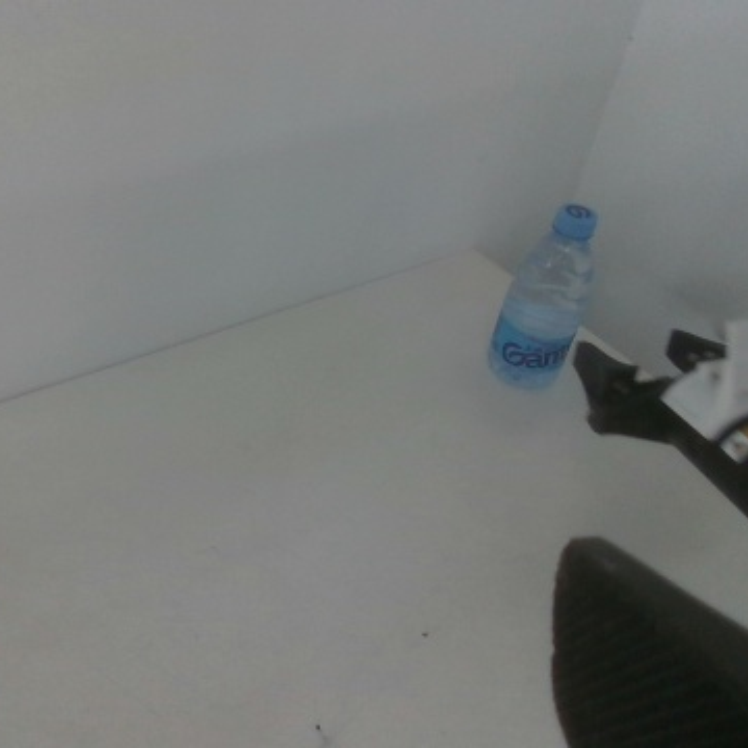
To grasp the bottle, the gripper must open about 0.063 m.
